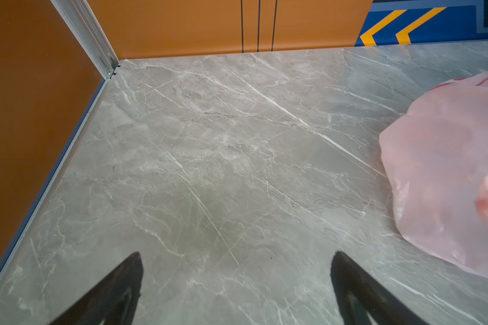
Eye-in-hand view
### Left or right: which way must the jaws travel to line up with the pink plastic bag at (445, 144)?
right

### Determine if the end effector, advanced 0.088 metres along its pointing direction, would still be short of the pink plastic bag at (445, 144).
yes

